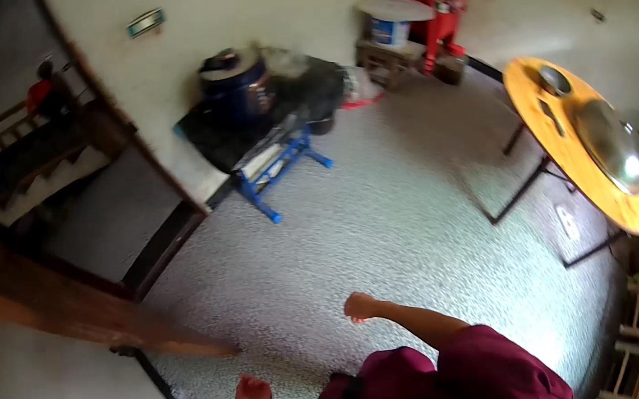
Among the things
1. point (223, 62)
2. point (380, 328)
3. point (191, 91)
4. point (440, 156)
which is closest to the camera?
point (223, 62)

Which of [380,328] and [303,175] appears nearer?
[380,328]

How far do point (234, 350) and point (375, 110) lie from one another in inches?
72.27

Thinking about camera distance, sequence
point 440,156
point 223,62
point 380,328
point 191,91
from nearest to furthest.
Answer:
point 223,62, point 191,91, point 380,328, point 440,156

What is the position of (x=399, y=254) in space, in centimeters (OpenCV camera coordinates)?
(43.0, 29.2, 142.7)

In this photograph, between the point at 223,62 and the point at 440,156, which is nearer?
the point at 223,62

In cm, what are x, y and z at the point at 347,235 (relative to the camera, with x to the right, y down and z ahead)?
(15.5, 20.3, 154.5)

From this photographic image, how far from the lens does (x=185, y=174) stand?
4.218ft

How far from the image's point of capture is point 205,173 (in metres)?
1.453

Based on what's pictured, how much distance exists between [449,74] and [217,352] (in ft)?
8.595

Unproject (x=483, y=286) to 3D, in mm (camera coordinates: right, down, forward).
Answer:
(910, 458, 1281)

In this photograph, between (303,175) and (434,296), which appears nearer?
(434,296)

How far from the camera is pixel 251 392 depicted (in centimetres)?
45.9

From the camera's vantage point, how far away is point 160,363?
3.996ft

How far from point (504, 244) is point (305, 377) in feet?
4.498

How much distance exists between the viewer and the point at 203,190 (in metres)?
1.529

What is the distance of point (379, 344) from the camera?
1199 millimetres

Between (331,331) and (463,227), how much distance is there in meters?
0.959

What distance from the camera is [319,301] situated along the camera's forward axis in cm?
136.0

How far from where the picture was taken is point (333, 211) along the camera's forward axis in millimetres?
1626

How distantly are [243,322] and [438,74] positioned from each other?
2.300 m

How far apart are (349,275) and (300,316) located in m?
0.338

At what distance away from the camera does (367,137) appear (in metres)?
1.847
